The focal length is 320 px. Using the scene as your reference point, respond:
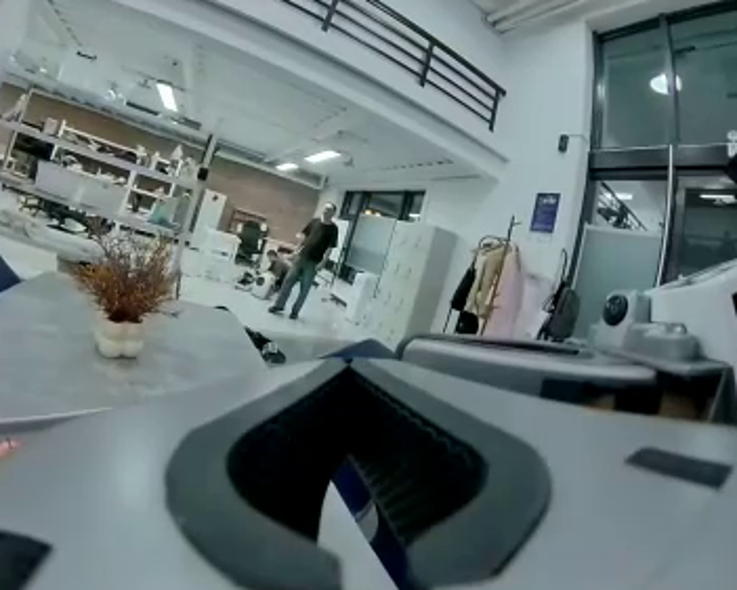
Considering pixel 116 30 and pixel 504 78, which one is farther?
pixel 504 78

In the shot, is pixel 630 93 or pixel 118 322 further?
pixel 630 93

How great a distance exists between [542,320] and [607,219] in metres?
1.579

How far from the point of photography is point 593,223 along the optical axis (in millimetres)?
3229

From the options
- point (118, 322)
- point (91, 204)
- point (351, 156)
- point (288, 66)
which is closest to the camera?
point (118, 322)

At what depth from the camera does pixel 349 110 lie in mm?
3105

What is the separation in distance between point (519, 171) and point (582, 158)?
2.584ft

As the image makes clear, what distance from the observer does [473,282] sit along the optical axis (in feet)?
10.945

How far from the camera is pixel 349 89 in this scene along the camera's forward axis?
2.547m

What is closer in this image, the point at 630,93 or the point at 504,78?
the point at 630,93

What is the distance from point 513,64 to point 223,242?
17.947 ft

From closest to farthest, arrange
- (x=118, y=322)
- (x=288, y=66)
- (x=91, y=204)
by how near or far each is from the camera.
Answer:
1. (x=118, y=322)
2. (x=91, y=204)
3. (x=288, y=66)

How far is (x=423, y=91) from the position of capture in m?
2.905

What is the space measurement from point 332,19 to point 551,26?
312.5cm

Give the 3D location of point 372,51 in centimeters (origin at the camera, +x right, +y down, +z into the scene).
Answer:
(8.5, -255.4, 271.5)

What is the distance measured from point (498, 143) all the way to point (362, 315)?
3231 millimetres

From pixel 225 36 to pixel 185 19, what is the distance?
1.194ft

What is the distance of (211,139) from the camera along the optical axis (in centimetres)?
212.5

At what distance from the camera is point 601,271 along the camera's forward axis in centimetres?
304.2

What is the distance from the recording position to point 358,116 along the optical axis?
3288 mm

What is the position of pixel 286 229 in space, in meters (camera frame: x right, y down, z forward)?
(-1.516, -1.171, 5.653)

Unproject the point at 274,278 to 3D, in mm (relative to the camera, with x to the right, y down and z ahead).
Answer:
(-1351, -212, 4466)

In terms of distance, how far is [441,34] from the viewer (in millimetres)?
3117
